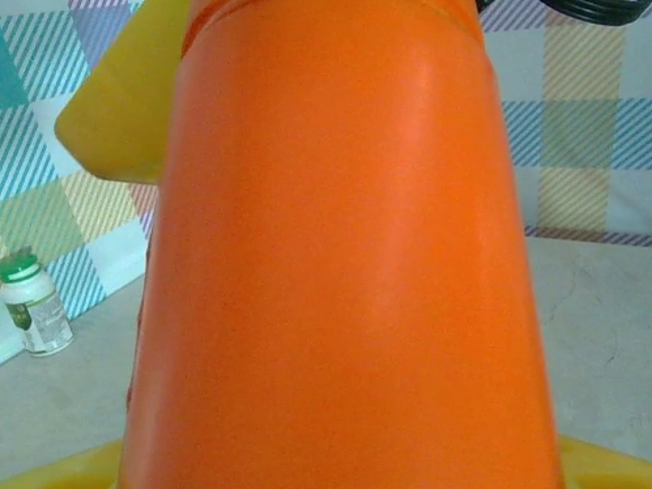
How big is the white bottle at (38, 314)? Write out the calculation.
Actual span ~ 11.7 cm
Endpoints: (11, 254), (55, 351)
Apparent span = sqrt((55 - 11)**2 + (351 - 254)**2) = 107 px
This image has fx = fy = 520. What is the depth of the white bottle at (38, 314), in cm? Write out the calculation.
Distance from the camera = focal length * actual span / apparent span = 520 * 11.7 / 107 = 56.9 cm
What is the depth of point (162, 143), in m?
0.12
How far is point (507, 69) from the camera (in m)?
0.66
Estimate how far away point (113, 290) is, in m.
0.69
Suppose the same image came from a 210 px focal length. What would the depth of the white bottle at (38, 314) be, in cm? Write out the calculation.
Distance from the camera = focal length * actual span / apparent span = 210 * 11.7 / 107 = 23.0 cm
